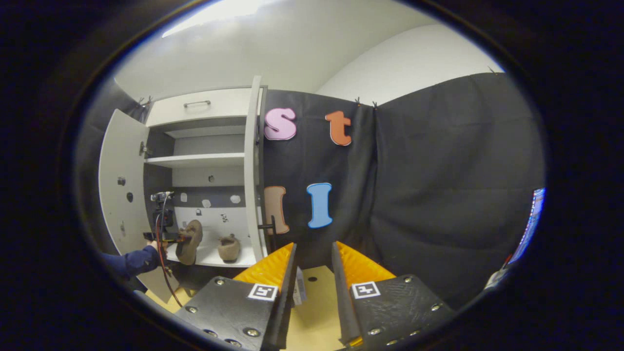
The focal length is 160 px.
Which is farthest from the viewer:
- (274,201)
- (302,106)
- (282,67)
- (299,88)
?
(299,88)

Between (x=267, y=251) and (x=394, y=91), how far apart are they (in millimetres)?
1562

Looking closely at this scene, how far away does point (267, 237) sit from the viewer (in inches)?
18.99

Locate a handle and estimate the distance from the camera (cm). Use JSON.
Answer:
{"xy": [197, 104], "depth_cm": 41.2}

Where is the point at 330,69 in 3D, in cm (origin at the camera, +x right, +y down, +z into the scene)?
(27.3, -193.4, 187.4)

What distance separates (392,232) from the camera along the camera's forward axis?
810 mm

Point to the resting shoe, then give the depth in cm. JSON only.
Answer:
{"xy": [229, 247], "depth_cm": 47.3}

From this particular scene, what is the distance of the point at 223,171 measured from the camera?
2.351ft

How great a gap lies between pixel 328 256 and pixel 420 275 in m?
0.625

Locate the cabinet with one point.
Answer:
(204, 161)

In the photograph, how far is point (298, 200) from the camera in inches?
33.91

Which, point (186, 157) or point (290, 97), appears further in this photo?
point (290, 97)

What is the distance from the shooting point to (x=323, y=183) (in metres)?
0.906

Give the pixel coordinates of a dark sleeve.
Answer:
[129, 261]

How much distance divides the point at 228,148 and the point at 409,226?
3.528ft

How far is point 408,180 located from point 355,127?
531 mm

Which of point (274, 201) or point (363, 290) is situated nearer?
point (363, 290)

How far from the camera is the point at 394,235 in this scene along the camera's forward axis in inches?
31.23

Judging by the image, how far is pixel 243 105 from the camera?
47.7 centimetres

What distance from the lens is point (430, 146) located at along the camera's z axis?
0.665 meters

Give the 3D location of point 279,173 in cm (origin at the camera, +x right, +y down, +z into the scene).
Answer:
(-18.0, -3.4, 82.3)
